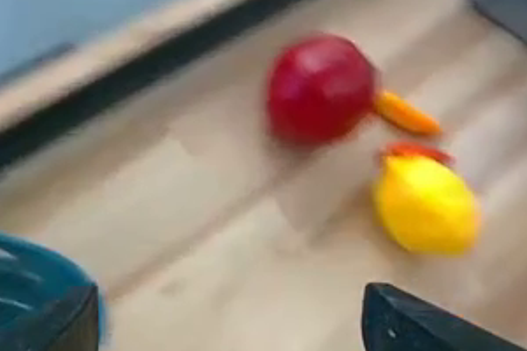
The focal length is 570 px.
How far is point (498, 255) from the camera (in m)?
0.39
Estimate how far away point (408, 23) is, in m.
0.42
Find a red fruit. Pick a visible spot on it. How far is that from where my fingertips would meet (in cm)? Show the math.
Where the fingertips would meet: at (239, 313), depth ~ 11.0 cm
Red fruit: at (322, 88), depth ~ 32.6 cm
Forward = object depth - fingertip depth = 32.6 - 11.0 = 21.6 cm
Right of the fingertips ~ 6.8 cm
Down from the fingertips ~ -9.1 cm
Distance = sqrt(forward**2 + right**2 + down**2) = sqrt(21.6**2 + 6.8**2 + (-9.1)**2) = 24.4 cm
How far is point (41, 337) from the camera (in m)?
0.08
